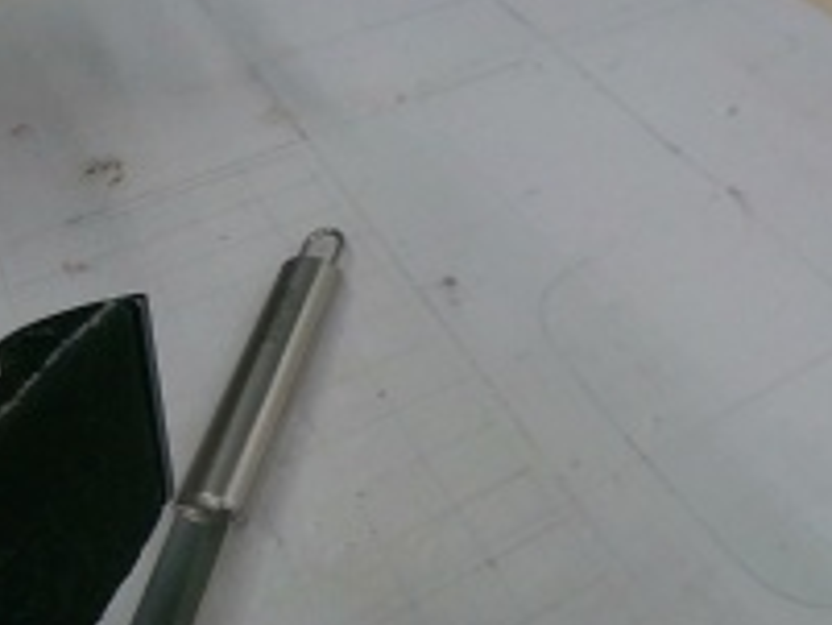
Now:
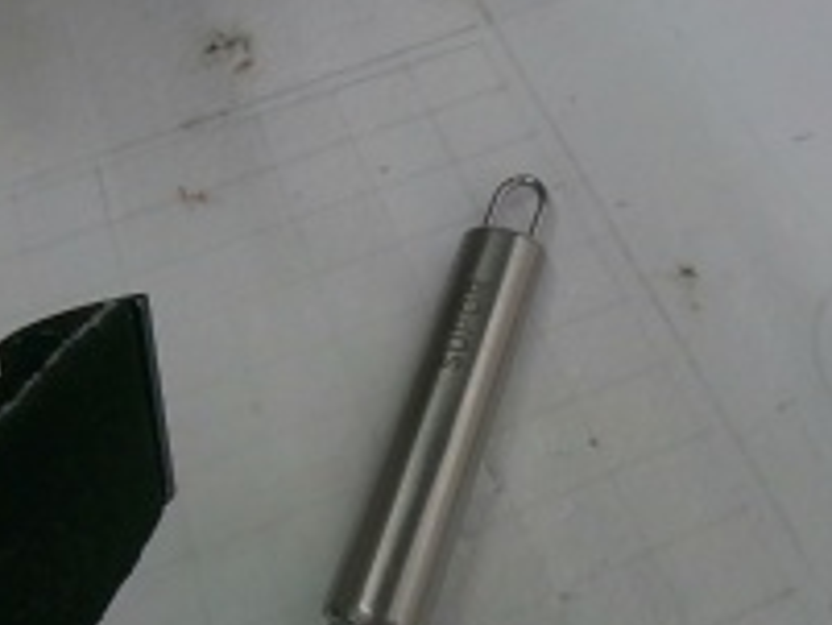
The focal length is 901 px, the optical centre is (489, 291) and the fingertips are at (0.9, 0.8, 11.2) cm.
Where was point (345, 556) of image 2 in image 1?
[192, 469]
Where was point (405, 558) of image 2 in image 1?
[237, 461]
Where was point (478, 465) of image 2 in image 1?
[292, 408]
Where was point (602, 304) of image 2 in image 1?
[387, 308]
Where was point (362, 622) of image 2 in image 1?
[204, 507]
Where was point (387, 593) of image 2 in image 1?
[223, 484]
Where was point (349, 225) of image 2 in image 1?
[197, 274]
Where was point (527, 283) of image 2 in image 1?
[330, 294]
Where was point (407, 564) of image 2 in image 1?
[239, 464]
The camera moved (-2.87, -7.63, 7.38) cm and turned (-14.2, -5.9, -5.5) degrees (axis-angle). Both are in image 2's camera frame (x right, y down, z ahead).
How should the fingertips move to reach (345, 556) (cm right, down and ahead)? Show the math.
Match in image 1: (192, 469)
Lens distortion: small
Without the rotation = (192, 469) rotated by (14.2, 5.9, 5.5) degrees = (291, 218)
Shift in y = 218 - 556 = -338 px
Pixels from centre = 218 - 291 = -73 px
Depth = (focal length * move down - pixels from centre * move ahead) / shift = (901 * (-7.63) - (-73) * 7.38) / (-338) = (-6874.63 - (-538.74)) / (-338) = -6335.89 / (-338) = 18.7 cm
Right of the camera = (x - centre x) * depth / focal length = (345 - 489) * 18.7 / 901 = -3.0 cm
Down from the camera = (y - centre y) * depth / focal length = (556 - 291) * 18.7 / 901 = 5.5 cm
From the fingertips = (right, down, depth) - fingertips = (-3.0, 5.5, 18.7) - (0.9, 0.8, 11.2) = (-3.9, 4.7, 7.5) cm
Between the fingers? no
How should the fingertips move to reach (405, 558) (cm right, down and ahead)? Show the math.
Match in image 1: (237, 461)
Lens distortion: small
Without the rotation = (237, 461) rotated by (14.2, 5.9, 5.5) degrees = (333, 215)
Shift in y = 215 - 558 = -343 px
Pixels from centre = 215 - 291 = -76 px
Depth = (focal length * move down - pixels from centre * move ahead) / shift = (901 * (-7.63) - (-76) * 7.38) / (-343) = (-6874.63 - (-560.88)) / (-343) = -6313.75 / (-343) = 18.4 cm
Right of the camera = (x - centre x) * depth / focal length = (405 - 489) * 18.4 / 901 = -1.7 cm
Down from the camera = (y - centre y) * depth / focal length = (558 - 291) * 18.4 / 901 = 5.5 cm
From the fingertips = (right, down, depth) - fingertips = (-1.7, 5.5, 18.4) - (0.9, 0.8, 11.2) = (-2.6, 4.7, 7.2) cm
Between the fingers? no
